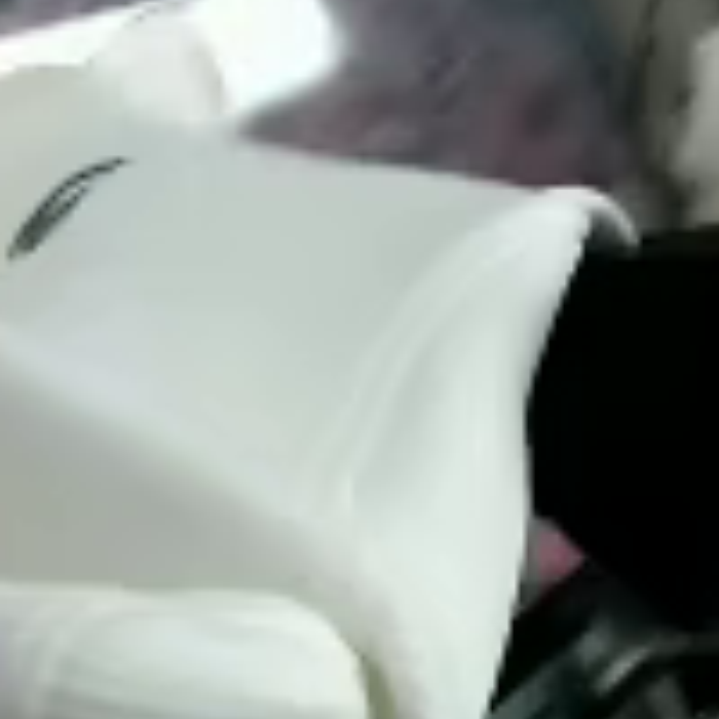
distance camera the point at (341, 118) 823 millimeters
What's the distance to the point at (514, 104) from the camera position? 930 millimeters
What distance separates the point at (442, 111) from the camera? 883 millimeters
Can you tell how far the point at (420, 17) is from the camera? 900 millimeters
